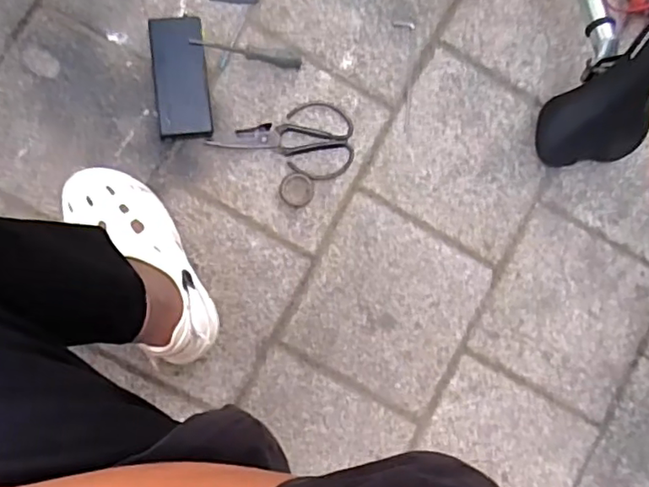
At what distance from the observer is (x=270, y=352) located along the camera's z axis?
82.4cm

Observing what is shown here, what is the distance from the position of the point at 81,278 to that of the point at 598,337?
0.745 m

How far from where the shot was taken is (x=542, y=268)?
90.5 centimetres

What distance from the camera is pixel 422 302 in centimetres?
86.9

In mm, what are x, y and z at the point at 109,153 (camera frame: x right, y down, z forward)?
(-295, -124, 785)

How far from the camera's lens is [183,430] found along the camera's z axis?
0.350 metres

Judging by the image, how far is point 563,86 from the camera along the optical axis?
905 millimetres

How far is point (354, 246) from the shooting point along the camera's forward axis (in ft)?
2.791

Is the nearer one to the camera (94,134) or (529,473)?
(94,134)

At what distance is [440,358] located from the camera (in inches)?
34.31

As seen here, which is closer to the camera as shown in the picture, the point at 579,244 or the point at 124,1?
the point at 124,1

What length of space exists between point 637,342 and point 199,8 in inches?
31.91

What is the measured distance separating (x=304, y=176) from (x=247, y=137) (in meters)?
0.097

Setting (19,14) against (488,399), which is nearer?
(19,14)

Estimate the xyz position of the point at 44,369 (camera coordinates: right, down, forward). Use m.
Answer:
(-0.175, 0.079, 0.357)

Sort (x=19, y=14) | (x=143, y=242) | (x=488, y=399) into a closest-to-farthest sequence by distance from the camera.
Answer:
1. (x=143, y=242)
2. (x=19, y=14)
3. (x=488, y=399)

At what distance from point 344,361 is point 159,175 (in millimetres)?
369

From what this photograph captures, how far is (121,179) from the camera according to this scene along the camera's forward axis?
0.742 m

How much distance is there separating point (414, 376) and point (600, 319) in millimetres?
295

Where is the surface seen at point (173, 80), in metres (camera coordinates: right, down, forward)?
(-0.204, -0.220, 0.779)

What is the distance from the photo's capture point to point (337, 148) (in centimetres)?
84.5

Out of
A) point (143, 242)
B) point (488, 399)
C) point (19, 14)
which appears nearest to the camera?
point (143, 242)

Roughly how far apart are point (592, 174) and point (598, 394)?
32.7cm
